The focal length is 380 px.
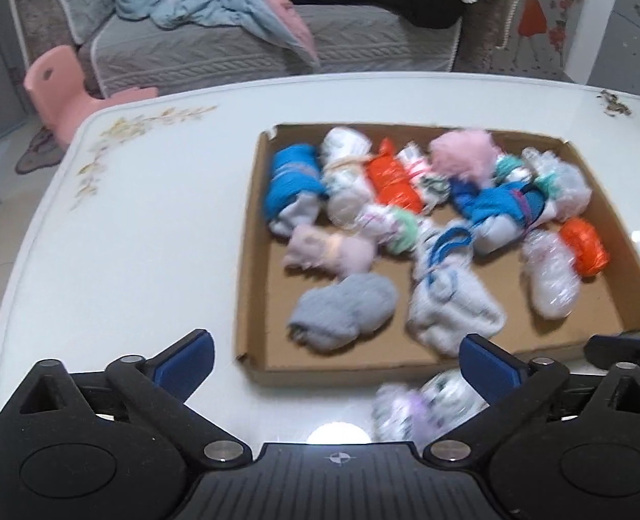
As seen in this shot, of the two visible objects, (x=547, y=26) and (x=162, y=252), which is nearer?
(x=162, y=252)

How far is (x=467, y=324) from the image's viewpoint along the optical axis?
0.737ft

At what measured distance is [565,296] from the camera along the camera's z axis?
0.23 m

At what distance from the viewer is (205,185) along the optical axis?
0.36 m

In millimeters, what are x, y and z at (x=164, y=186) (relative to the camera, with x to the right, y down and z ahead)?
(-159, -73, 363)

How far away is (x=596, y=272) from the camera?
0.27 meters

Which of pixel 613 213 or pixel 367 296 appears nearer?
pixel 367 296

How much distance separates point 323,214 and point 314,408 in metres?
0.16

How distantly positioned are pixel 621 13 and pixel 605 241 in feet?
4.58

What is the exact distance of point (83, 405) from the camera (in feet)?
0.22

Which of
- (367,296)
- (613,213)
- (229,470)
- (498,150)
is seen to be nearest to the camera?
(229,470)

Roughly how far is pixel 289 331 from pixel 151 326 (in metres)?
0.11

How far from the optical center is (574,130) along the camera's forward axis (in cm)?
42.6

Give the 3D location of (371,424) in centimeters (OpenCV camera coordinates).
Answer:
(3.2, 10.6, 22.9)

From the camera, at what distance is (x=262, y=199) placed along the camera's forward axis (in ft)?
0.96

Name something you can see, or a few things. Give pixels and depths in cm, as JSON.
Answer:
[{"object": "table", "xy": [135, 234], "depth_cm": 32.6}]

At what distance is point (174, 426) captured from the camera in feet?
0.23

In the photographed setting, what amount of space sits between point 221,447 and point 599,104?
0.71 metres
